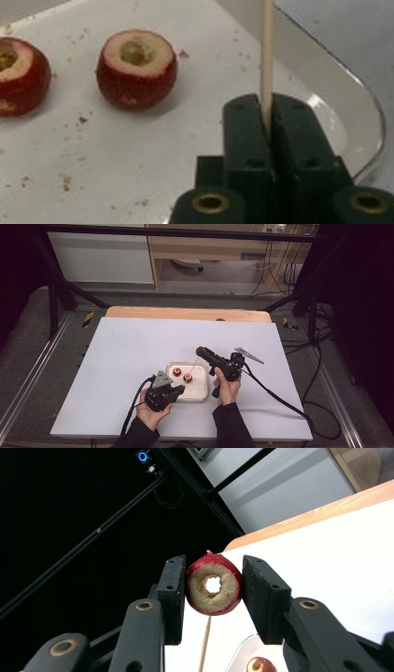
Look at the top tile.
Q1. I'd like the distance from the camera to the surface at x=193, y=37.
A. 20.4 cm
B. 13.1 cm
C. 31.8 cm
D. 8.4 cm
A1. A. 20.4 cm

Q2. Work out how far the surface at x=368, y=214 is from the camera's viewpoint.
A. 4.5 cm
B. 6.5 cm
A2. B. 6.5 cm

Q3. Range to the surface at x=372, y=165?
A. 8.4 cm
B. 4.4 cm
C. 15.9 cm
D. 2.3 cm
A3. C. 15.9 cm

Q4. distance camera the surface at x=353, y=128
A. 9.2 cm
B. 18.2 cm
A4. B. 18.2 cm

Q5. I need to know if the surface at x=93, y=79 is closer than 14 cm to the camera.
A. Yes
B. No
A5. B. No

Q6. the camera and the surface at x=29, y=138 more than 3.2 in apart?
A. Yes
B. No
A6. A. Yes

